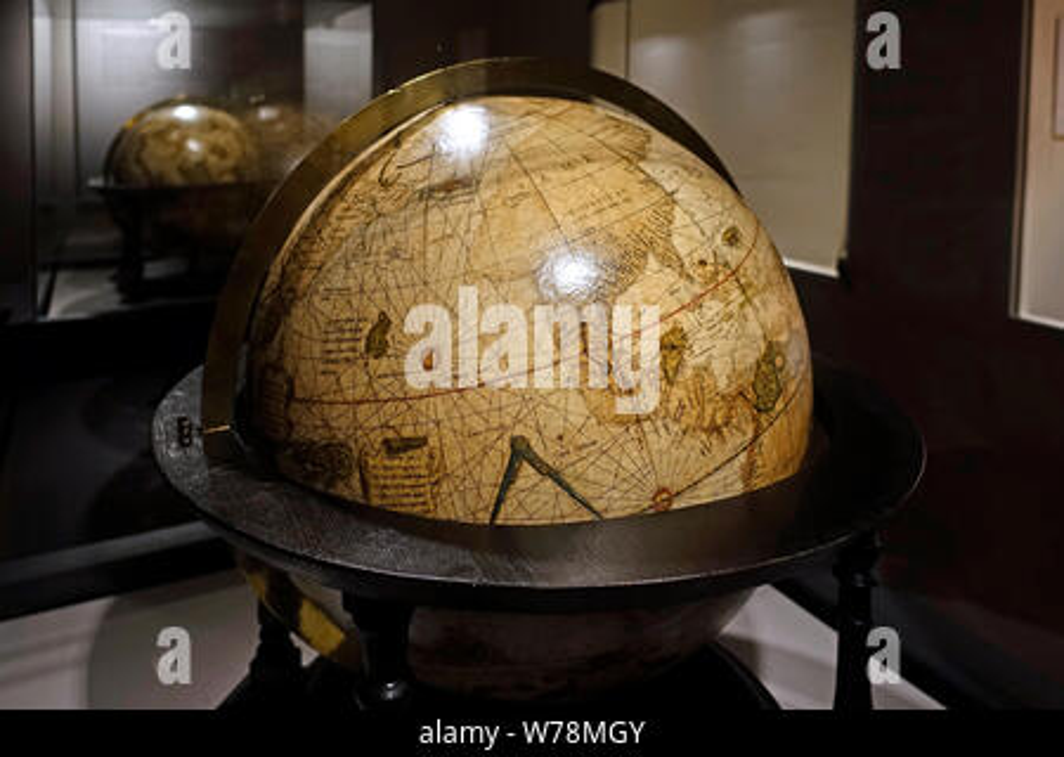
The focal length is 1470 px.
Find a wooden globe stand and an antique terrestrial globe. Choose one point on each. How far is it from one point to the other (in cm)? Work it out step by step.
Wooden globe stand: at (559, 559), depth ≈ 92.9 cm
Antique terrestrial globe: at (511, 348), depth ≈ 96.8 cm
Offset across the image ≈ 13.8 cm
Depth offset = 96.8 - 92.9 = 3.9 cm
Total distance = √(offset across the image² + depth offset²) = √(13.8² + 3.9²) = 14.3 cm
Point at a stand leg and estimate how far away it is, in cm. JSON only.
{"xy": [854, 623], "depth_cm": 114.7}
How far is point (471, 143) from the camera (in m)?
1.054
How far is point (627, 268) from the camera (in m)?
0.995
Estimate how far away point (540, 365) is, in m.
0.966
